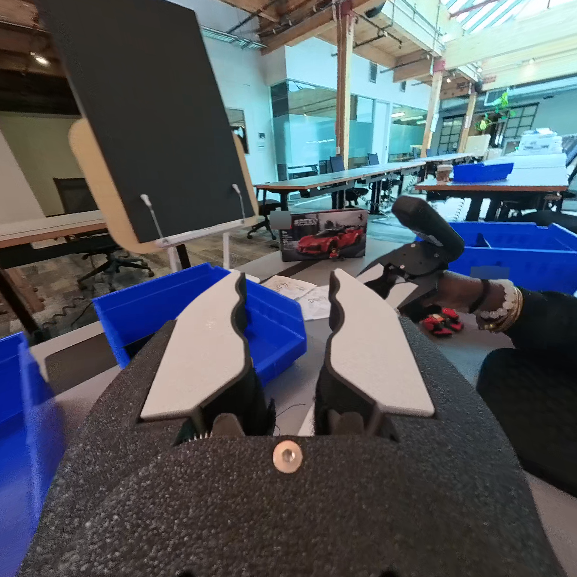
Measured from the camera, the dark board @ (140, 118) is 45.6 cm away.
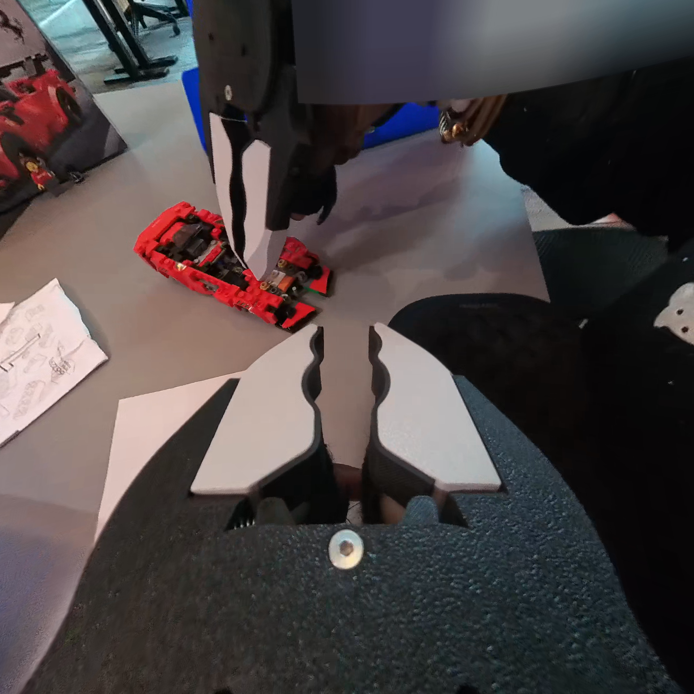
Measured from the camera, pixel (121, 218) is 32.4 cm away.
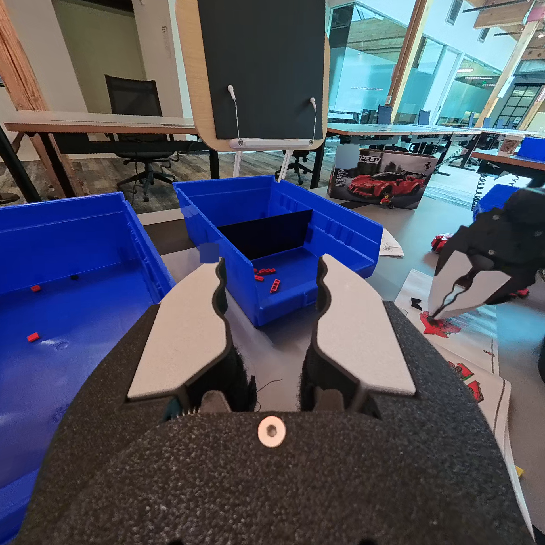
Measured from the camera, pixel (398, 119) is 482.6 cm away.
